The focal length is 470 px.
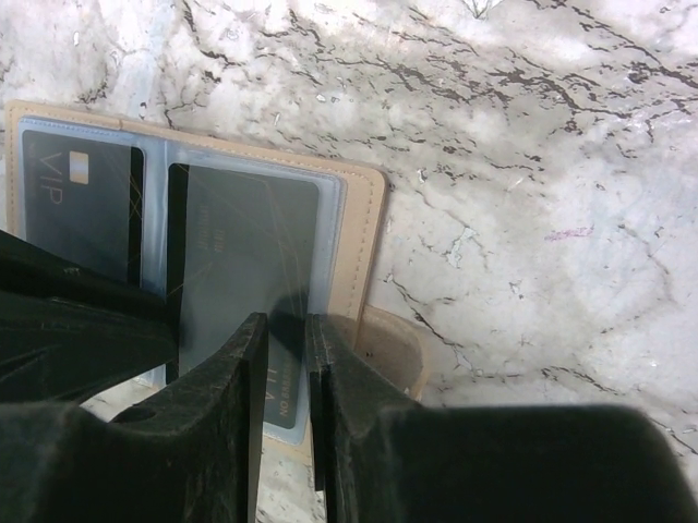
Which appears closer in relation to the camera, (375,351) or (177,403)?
(177,403)

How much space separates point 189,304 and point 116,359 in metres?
0.031

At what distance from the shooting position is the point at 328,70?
0.139 meters

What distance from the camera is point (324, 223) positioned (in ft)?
0.480

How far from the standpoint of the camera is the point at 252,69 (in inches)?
5.80

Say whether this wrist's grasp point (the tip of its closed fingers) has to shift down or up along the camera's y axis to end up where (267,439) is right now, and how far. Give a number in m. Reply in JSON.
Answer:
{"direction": "down", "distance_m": 0.047}

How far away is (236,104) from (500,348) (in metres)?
0.111

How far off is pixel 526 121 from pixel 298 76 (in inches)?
2.61

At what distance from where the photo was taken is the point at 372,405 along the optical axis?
0.077 meters

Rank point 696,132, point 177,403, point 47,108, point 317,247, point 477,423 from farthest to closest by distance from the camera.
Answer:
point 47,108
point 317,247
point 696,132
point 177,403
point 477,423

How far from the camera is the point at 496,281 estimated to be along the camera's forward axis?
0.135 metres

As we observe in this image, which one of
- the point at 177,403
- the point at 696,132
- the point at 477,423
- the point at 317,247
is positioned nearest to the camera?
the point at 477,423

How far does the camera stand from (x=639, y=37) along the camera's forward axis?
114 millimetres

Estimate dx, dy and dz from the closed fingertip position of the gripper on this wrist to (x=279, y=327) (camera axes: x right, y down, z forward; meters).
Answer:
(-0.004, 0.003, 0.009)

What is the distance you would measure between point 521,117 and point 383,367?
8.3cm

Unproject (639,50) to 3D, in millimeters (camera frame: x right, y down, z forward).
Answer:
(67, -49, 114)

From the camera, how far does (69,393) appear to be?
14.4cm

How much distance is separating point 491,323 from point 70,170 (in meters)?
0.157

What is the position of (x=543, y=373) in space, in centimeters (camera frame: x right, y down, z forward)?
(5.4, 3.1, 13.5)

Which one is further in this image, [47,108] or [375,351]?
[47,108]

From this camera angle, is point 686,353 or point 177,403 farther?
point 686,353

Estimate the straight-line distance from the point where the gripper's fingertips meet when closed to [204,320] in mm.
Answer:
37

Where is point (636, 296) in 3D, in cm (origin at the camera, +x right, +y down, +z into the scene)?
(7.2, 0.9, 12.4)

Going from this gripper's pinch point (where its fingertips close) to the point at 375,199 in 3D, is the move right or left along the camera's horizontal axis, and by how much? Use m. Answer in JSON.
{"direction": "right", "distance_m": 0.027}

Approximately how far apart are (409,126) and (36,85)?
154 mm

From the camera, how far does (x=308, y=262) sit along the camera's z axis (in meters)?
0.150

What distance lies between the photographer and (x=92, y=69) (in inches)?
6.64
